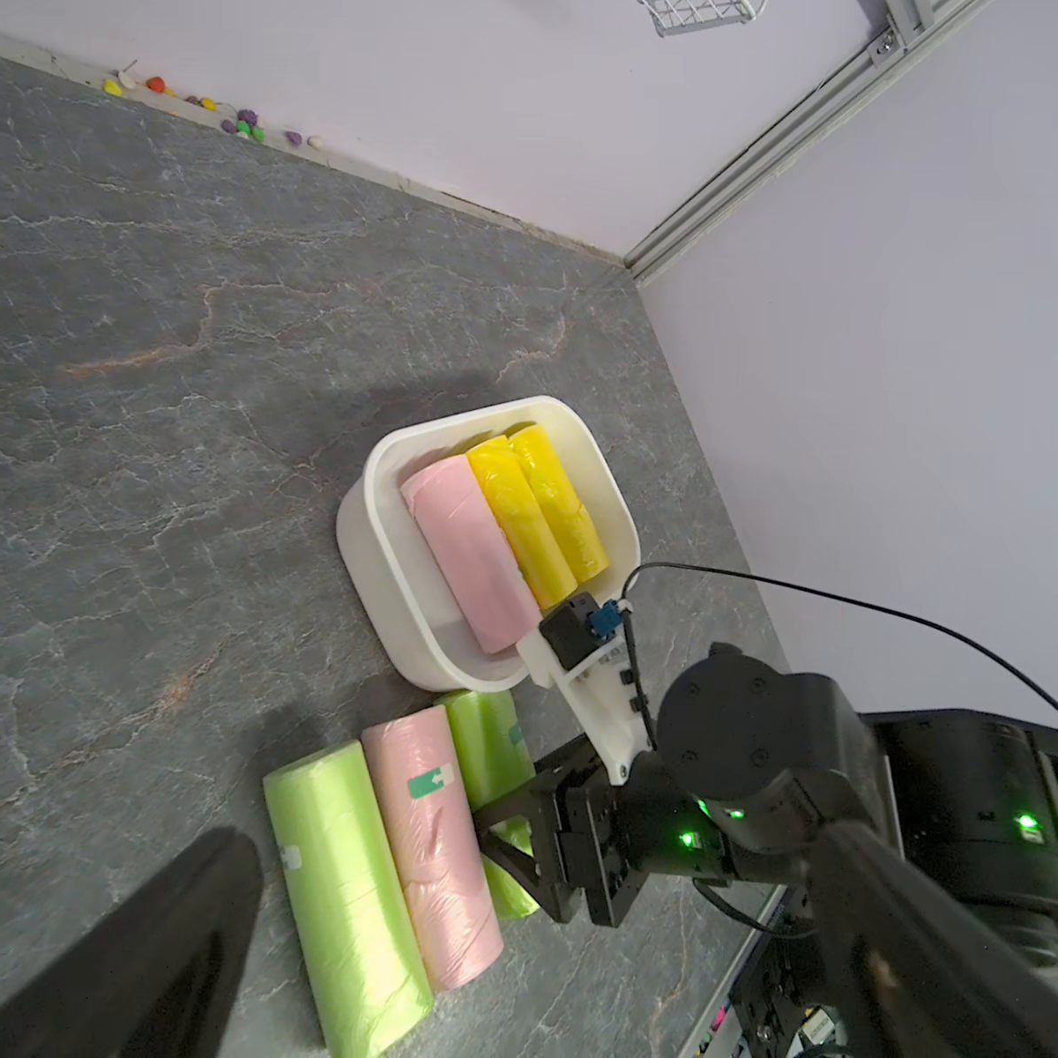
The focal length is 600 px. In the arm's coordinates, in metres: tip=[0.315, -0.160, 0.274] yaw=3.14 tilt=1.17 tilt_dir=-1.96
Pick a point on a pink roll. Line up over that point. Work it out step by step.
Pink roll: pixel (407, 747)
Where the gripper would land: (129, 896)
Gap right in the image ≈ 0.107 m
Gap up in the image ≈ 0.066 m
Image right, in the arm's axes = (cos(yaw), sin(yaw)) = (cos(3.14), sin(3.14)) = (-1.000, 0.002)
Image up, in the arm's axes = (-sin(yaw), cos(yaw)) = (-0.002, -1.000)
Move = gap right × image right + gap up × image up = 0.107 × (-1.000, 0.002) + 0.066 × (-0.002, -1.000) = (-0.107, -0.066) m
Target = tip + move = (0.315, -0.160) + (-0.107, -0.066) = (0.208, -0.226) m
Length of the move = √((-0.107)² + (-0.066)²) = 0.126 m
Lined up before moving (within 0.02 m)? 0.126 ≥ 0.02, so no
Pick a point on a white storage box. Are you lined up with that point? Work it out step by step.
White storage box: pixel (420, 622)
Where the gripper would land: (129, 896)
Gap right in the image ≈ 0.101 m
Gap up in the image ≈ 0.129 m
Image right, in the arm's axes = (cos(yaw), sin(yaw)) = (cos(3.14), sin(3.14)) = (-1.000, 0.002)
Image up, in the arm's axes = (-sin(yaw), cos(yaw)) = (-0.002, -1.000)
Move = gap right × image right + gap up × image up = 0.101 × (-1.000, 0.002) + 0.129 × (-0.002, -1.000) = (-0.101, -0.129) m
Target = tip + move = (0.315, -0.160) + (-0.101, -0.129) = (0.214, -0.289) m
Length of the move = √((-0.101)² + (-0.129)²) = 0.164 m
Lined up (within 0.02 m)? 0.164 ≥ 0.02, so no
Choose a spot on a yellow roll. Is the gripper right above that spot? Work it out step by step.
Yellow roll: pixel (560, 504)
Where the gripper would land: (129, 896)
Gap right in the image ≈ 0.201 m
Gap up in the image ≈ 0.239 m
Image right, in the arm's axes = (cos(yaw), sin(yaw)) = (cos(3.14), sin(3.14)) = (-1.000, 0.002)
Image up, in the arm's axes = (-sin(yaw), cos(yaw)) = (-0.002, -1.000)
Move = gap right × image right + gap up × image up = 0.201 × (-1.000, 0.002) + 0.239 × (-0.002, -1.000) = (-0.201, -0.239) m
Target = tip + move = (0.315, -0.160) + (-0.201, -0.239) = (0.114, -0.399) m
Length of the move = √((-0.201)² + (-0.239)²) = 0.312 m
Lined up (within 0.02 m)? 0.312 ≥ 0.02, so no
